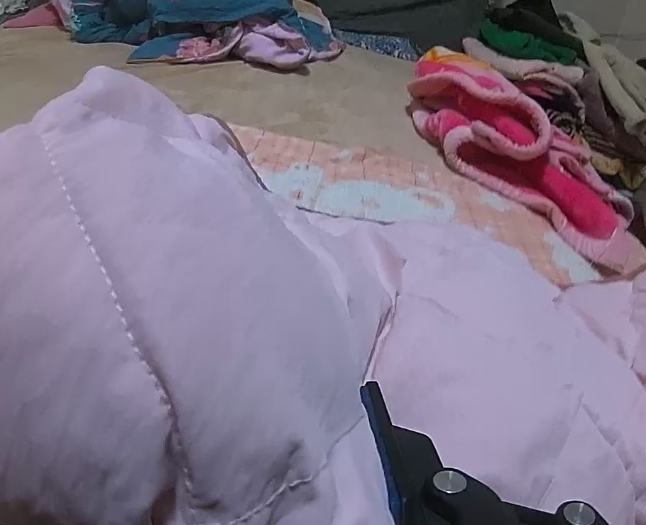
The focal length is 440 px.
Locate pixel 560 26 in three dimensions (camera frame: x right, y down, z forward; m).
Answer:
(1.129, -1.133, 1.629)

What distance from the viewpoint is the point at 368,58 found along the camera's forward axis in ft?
4.79

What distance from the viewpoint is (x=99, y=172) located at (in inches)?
2.44

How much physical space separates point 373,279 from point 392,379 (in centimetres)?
3.9

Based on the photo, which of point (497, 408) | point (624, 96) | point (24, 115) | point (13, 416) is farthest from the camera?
point (624, 96)

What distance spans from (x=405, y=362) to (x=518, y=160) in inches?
28.51

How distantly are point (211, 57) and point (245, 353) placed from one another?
1.07 meters

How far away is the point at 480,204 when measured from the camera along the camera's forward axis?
0.65 m

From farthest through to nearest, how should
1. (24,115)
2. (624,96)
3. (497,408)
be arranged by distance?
(624,96) > (24,115) > (497,408)

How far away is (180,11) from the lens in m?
0.93

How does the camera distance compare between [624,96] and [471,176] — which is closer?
[471,176]

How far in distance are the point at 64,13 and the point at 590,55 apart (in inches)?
80.70

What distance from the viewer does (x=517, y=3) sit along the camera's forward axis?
1.69m

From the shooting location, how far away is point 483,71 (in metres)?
0.85

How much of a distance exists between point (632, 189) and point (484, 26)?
100.4cm

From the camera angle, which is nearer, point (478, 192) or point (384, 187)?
point (384, 187)

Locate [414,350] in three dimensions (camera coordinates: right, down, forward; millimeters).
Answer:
(28, 27, 130)

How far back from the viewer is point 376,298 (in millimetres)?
144

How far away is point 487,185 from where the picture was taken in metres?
0.72

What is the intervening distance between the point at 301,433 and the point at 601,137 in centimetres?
197.7

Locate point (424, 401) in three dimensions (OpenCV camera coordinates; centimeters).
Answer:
(3.0, 4.0, 11.9)

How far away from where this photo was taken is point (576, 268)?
0.57 metres

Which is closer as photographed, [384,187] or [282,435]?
[282,435]
